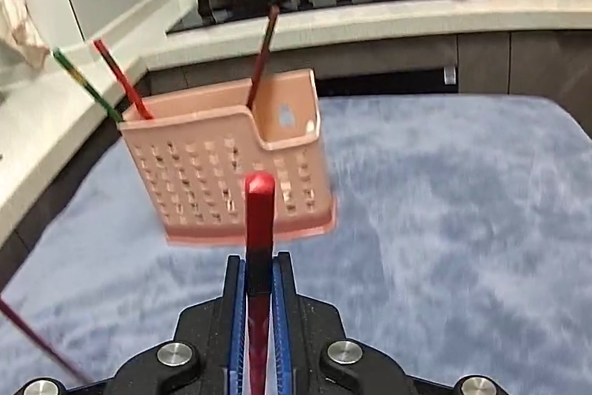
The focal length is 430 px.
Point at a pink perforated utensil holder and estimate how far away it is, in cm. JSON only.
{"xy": [193, 155], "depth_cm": 38.8}
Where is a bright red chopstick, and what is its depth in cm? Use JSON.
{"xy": [127, 85], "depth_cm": 42.5}
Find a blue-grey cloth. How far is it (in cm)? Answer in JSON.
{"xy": [487, 243], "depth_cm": 34.2}
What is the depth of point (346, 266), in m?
0.37
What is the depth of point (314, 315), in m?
0.09
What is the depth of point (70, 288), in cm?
42.7
